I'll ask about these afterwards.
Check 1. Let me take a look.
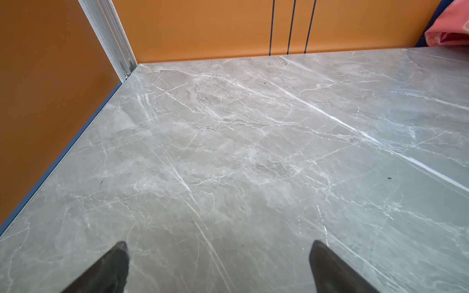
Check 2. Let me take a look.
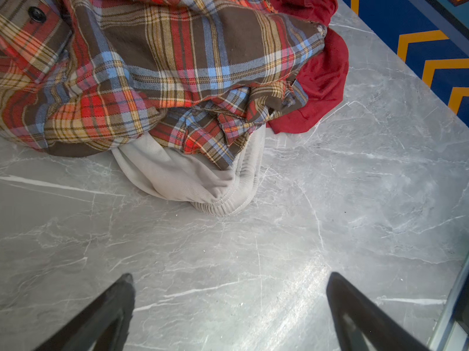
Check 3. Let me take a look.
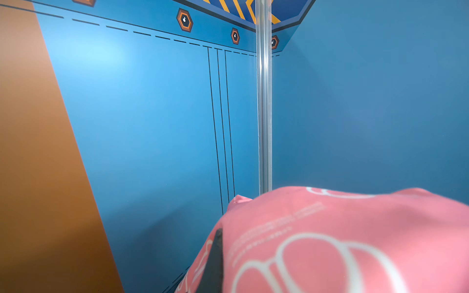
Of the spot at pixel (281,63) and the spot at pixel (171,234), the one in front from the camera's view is the spot at pixel (171,234).
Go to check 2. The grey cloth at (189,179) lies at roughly 211 millimetres from the camera.
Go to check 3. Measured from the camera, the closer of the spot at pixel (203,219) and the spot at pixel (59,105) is the spot at pixel (59,105).
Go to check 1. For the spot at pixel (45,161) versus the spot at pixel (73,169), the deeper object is the spot at pixel (45,161).
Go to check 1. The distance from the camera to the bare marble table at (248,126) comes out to 259 millimetres.
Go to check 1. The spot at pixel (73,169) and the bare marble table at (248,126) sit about 235 millimetres from each other.
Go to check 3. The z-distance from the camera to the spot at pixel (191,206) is 490 millimetres.
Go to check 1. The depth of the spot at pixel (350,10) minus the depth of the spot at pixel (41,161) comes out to 95 millimetres.
